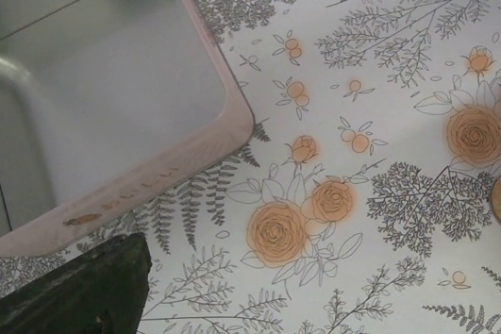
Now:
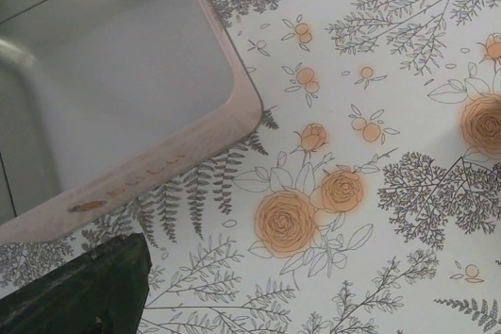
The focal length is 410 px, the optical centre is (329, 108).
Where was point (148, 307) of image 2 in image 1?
[143, 318]
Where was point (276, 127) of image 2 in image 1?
[268, 140]
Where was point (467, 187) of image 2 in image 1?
[453, 195]
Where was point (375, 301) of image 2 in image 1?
[366, 308]
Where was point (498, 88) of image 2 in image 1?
[482, 99]
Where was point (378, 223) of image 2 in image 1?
[368, 231]
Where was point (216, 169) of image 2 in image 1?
[209, 181]
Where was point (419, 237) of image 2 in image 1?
[407, 245]
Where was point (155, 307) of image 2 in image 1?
[149, 318]
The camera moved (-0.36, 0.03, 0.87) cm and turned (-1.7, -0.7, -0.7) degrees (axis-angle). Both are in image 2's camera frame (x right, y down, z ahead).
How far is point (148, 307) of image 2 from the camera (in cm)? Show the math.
Same point in image 1: (143, 318)
Lens distortion: small
Corrected for the turn = (143, 318) rotated by (1.7, 0.7, 0.7) degrees = (149, 300)
Shift in y = 300 - 307 = -7 px, too small to triangulate
Depth ≈ 25.2 cm
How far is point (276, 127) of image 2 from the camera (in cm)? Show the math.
Same point in image 1: (268, 140)
Lens distortion: small
Corrected for the turn = (268, 140) rotated by (1.7, 0.7, 0.7) degrees = (273, 127)
Shift in x = 273 - 276 = -3 px, too small to triangulate
Depth ≈ 27.8 cm
